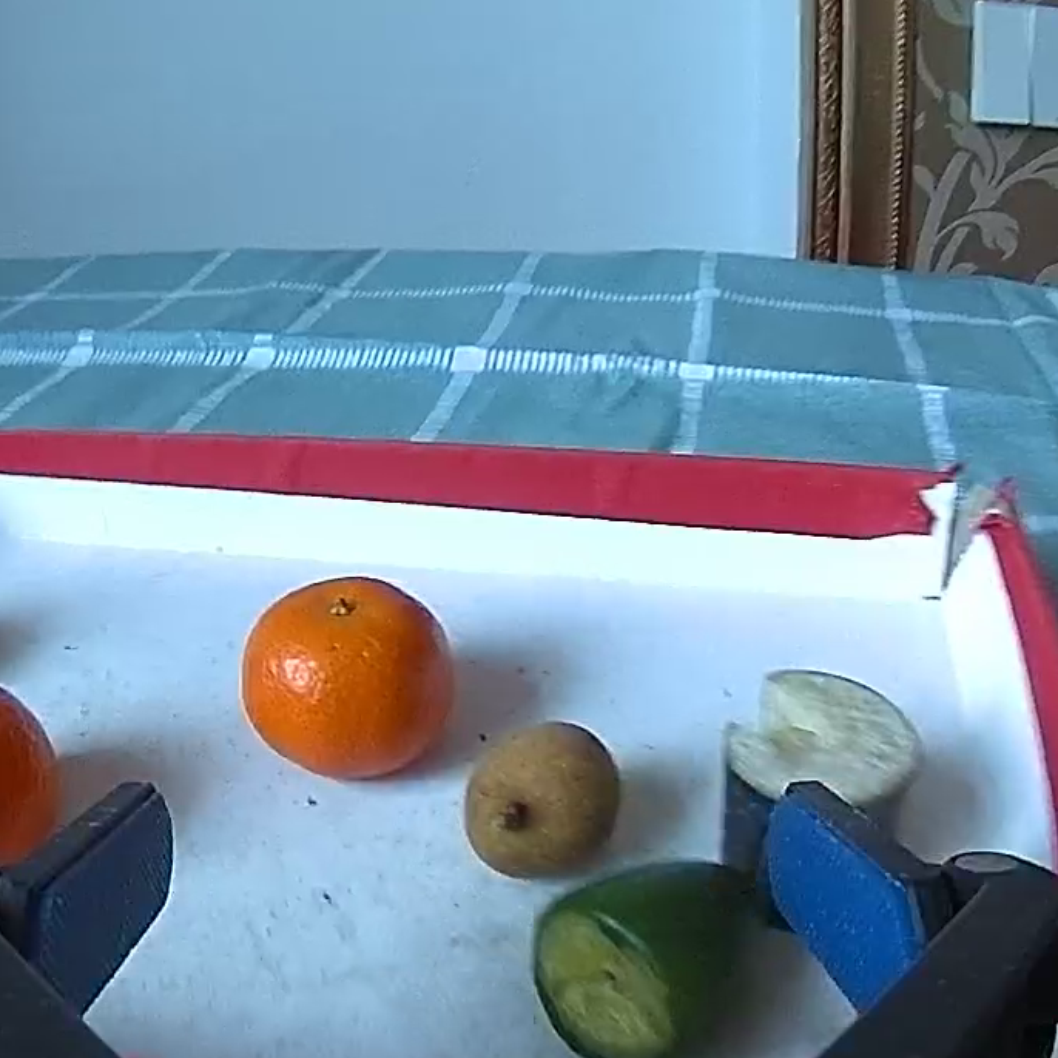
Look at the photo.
the small brown fruit located at (x=548, y=788) est. width (inches): 1.1
depth to the small brown fruit located at (x=548, y=788) (inches): 8.0
